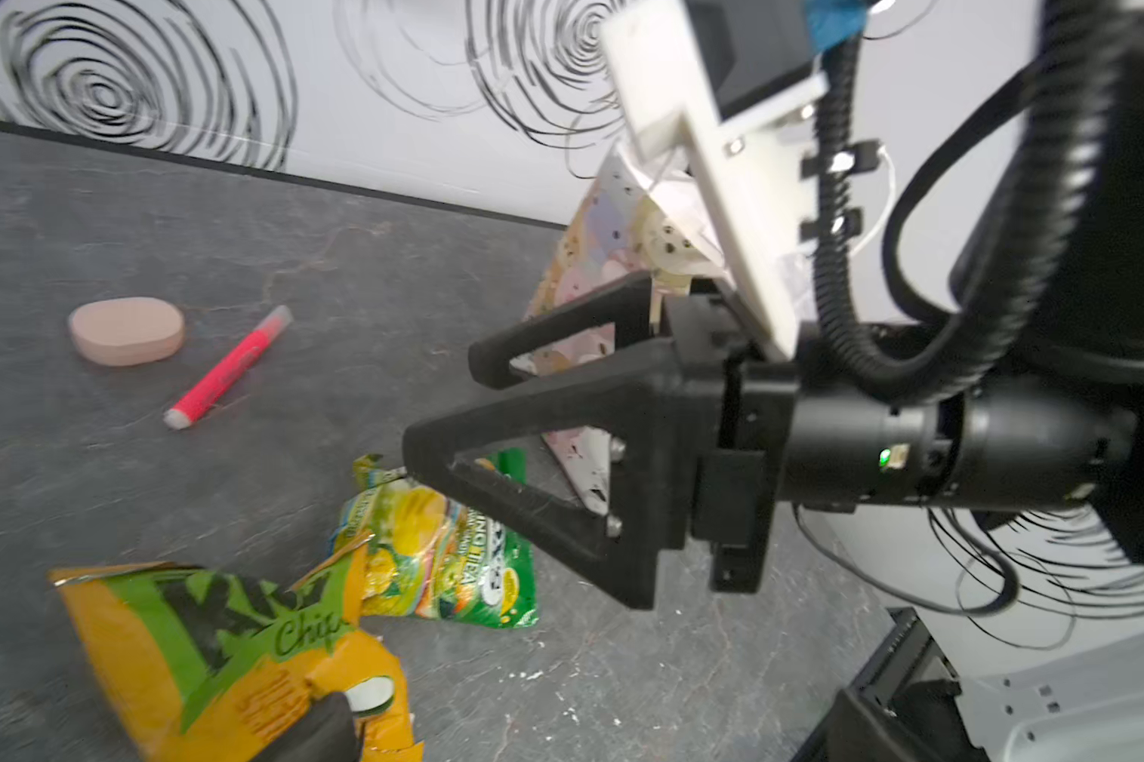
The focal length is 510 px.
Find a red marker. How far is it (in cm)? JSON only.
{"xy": [205, 393], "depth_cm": 36.3}
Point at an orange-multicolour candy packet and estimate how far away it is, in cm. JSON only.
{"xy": [215, 654], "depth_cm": 24.5}
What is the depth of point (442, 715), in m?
0.346
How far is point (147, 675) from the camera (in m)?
0.232
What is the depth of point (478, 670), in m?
0.374
